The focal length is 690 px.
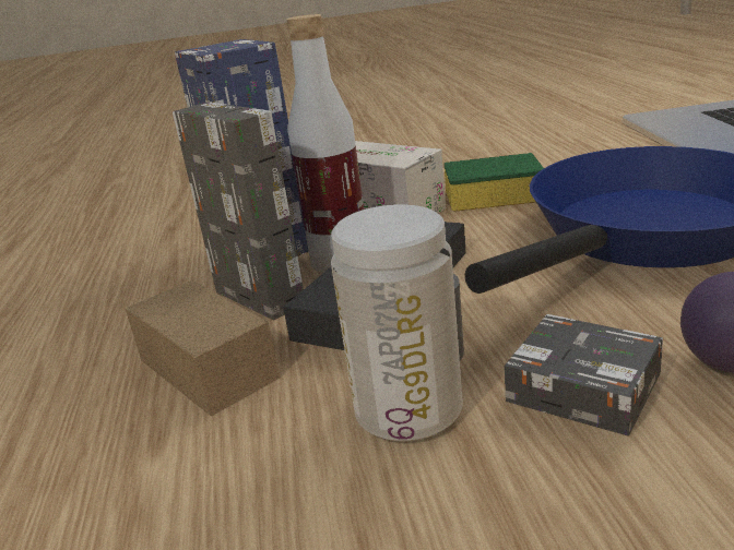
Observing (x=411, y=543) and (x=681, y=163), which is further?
(x=681, y=163)

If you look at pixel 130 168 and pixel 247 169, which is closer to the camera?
pixel 247 169

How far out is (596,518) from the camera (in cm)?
36.1

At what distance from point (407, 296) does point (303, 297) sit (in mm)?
191

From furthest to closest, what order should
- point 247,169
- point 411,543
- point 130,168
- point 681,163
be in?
point 130,168
point 681,163
point 247,169
point 411,543

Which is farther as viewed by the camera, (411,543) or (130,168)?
(130,168)

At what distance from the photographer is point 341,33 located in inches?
94.62

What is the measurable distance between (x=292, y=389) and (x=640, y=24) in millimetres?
1726

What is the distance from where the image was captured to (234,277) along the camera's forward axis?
2.040ft

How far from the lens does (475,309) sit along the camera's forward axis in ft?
1.89

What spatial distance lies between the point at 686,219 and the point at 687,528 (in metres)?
0.40

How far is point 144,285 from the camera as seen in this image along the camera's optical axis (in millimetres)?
698

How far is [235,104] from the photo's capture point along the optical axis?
63.0cm

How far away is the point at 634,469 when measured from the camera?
1.276ft

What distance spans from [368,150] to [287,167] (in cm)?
13.8

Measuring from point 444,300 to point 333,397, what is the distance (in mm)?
132

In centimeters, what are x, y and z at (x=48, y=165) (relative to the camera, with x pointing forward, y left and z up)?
(118.6, 53.7, 18.5)

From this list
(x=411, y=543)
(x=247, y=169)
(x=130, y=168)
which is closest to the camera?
(x=411, y=543)

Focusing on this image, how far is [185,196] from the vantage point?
0.94 m

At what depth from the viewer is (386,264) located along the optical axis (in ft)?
1.24

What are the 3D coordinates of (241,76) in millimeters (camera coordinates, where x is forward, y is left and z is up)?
(625, 112, 178)

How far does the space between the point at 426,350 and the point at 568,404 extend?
0.10 meters

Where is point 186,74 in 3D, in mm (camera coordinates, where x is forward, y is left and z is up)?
(647, 167, 186)
